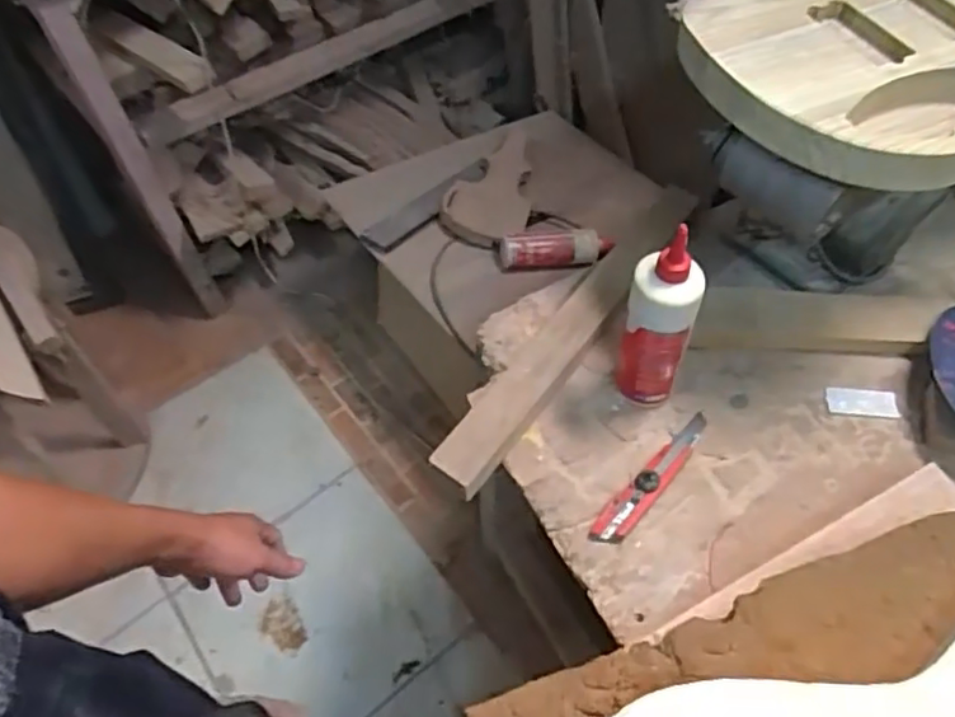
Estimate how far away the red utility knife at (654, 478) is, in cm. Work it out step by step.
Opposite edges: (705, 420), (594, 541)
Real size parallel to the image plane ≈ 16.5 cm
Size in the image = sqrt((705 - 594)^2 + (541 - 420)^2) = 164 px
Focal length ≈ 750 px
Distance from the camera = focal length * real size / size in the image = 750 * 16.5 / 164 = 75.5 cm
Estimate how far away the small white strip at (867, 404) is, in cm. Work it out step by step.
Opposite edges: (824, 401), (898, 406)
Real size parallel to the image plane ≈ 8.0 cm
Size in the image = sqrt((898 - 824)^2 + (406 - 401)^2) = 74 px
Distance from the camera = focal length * real size / size in the image = 750 * 8.0 / 74 = 81.1 cm
